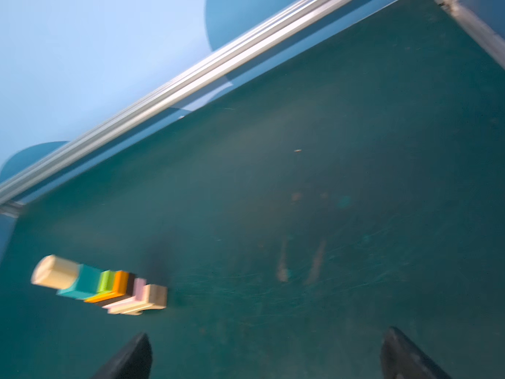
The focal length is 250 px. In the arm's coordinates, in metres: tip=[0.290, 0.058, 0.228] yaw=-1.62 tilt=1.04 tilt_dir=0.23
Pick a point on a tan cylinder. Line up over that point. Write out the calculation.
Tan cylinder: pixel (55, 273)
Where the gripper would land: (344, 346)
Offset right in the picture ~ -0.284 m
Offset up in the picture ~ 0.071 m
Picture right, in the arm's axes = (cos(yaw), sin(yaw)) = (cos(-1.62), sin(-1.62)) = (-0.049, -0.999)
Picture up, in the arm's axes = (-sin(yaw), cos(yaw)) = (0.999, -0.049)
Move = offset right * picture right + offset up * picture up = -0.284 * (-0.049, -0.999) + 0.071 * (0.999, -0.049) = (0.085, 0.280) m
New position = tip + move = (0.290, 0.058) + (0.085, 0.280) = (0.375, 0.338) m
Length of the move = sqrt(0.085**2 + 0.280**2) = 0.293 m
Already lined up (within 0.02 m)? 0.293 >= 0.02, so no
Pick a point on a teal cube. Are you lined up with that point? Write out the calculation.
Teal cube: pixel (82, 290)
Where the gripper would land: (344, 346)
Offset right in the picture ~ -0.282 m
Offset up in the picture ~ 0.059 m
Picture right, in the arm's axes = (cos(yaw), sin(yaw)) = (cos(-1.62), sin(-1.62)) = (-0.049, -0.999)
Picture up, in the arm's axes = (-sin(yaw), cos(yaw)) = (0.999, -0.049)
Move = offset right * picture right + offset up * picture up = -0.282 * (-0.049, -0.999) + 0.059 * (0.999, -0.049) = (0.073, 0.279) m
New position = tip + move = (0.290, 0.058) + (0.073, 0.279) = (0.363, 0.337) m
Length of the move = sqrt(0.073**2 + 0.279**2) = 0.288 m
Lined up (within 0.02 m)? 0.288 >= 0.02, so no
